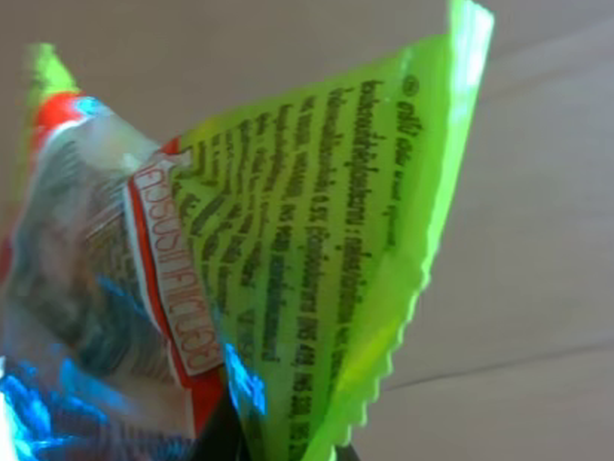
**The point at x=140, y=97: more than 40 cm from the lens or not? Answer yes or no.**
no

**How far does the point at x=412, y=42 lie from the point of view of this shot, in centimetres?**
23 cm

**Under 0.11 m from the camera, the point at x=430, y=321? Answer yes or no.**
no

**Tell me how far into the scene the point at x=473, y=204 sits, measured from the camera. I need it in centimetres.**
23 cm

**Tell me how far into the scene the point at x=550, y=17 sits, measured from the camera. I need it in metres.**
0.22 m

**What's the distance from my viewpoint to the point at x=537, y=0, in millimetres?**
218 mm

